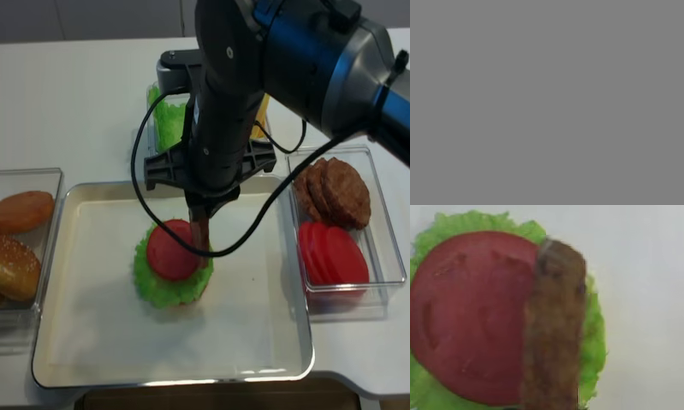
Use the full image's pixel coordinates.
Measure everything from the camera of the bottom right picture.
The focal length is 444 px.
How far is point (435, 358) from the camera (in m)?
0.219
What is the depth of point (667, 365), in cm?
23.4
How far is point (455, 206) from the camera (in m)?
0.238
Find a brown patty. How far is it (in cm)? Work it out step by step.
Location: (552, 343)
Endpoints: (522, 377), (578, 381)
Apparent size = √((578 − 522)² + (381 − 377)²) = 56 px
True size ≈ 1.4 cm
Distance = focal length × true size ÷ apparent size = 444 × 1.4 ÷ 56 = 11.1 cm
